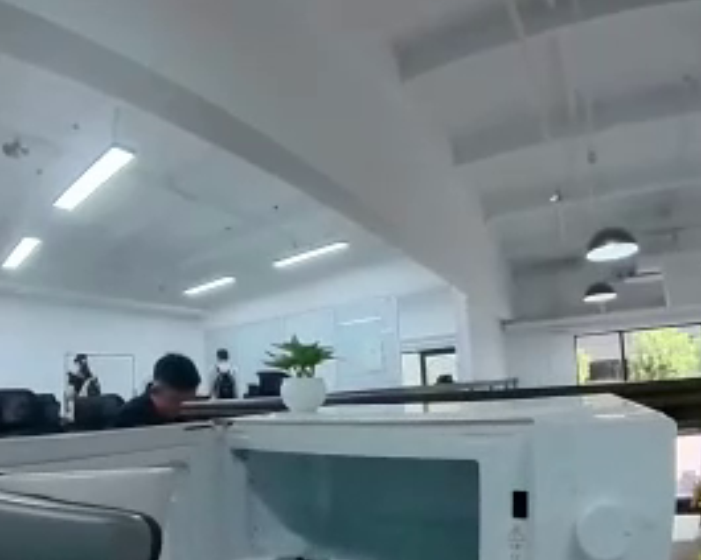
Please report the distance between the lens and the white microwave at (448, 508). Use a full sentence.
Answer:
The estimated depth of the white microwave at (448, 508) from the camera is 0.52 m.
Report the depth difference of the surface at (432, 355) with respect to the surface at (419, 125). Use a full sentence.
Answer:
The additional distance from the camera to the surface at (432, 355), beyond the surface at (419, 125), is 1.50 m.
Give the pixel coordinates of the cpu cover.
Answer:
The camera can't see the cpu cover from here.
